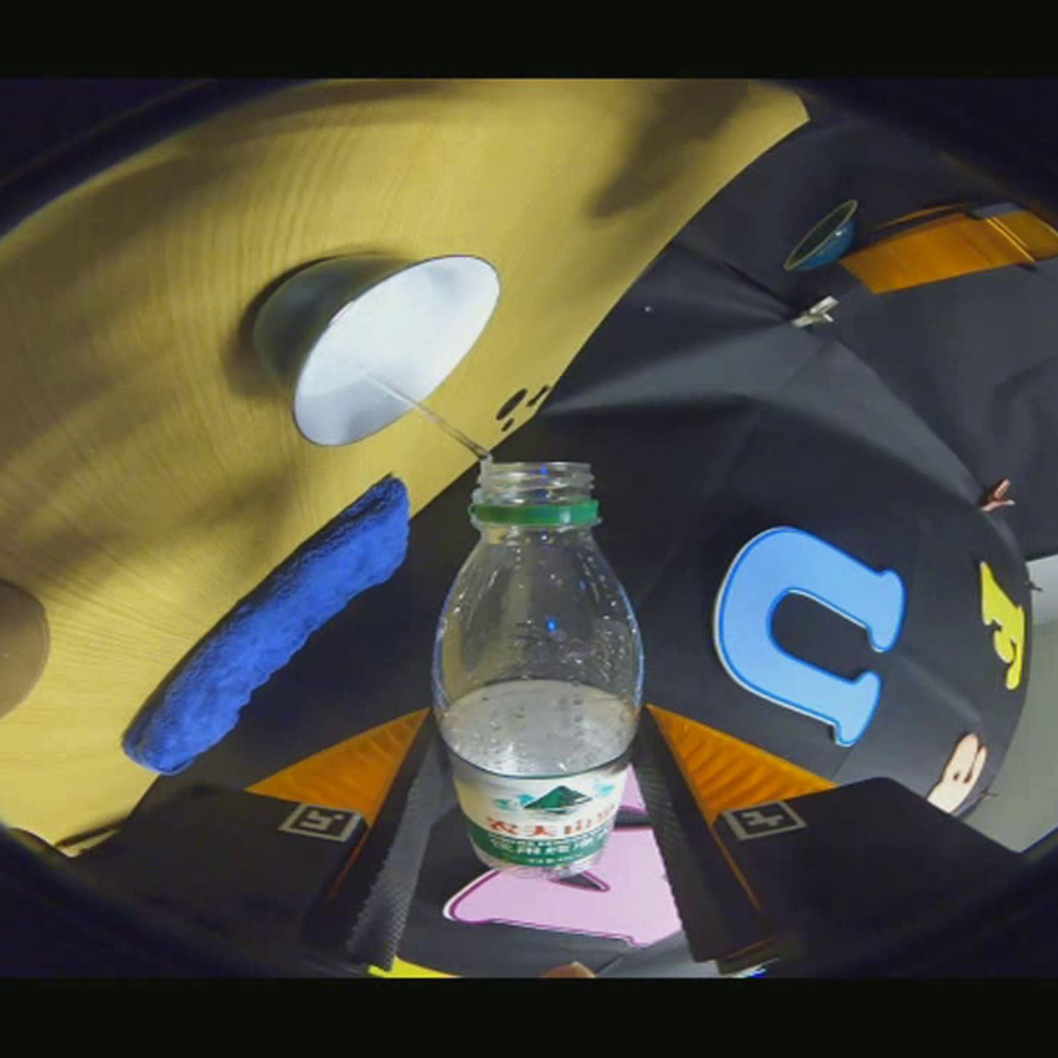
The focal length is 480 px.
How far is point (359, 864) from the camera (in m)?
0.068
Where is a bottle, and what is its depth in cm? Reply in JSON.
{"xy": [540, 637], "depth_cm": 11.8}
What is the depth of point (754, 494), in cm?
69.0
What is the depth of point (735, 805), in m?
0.085
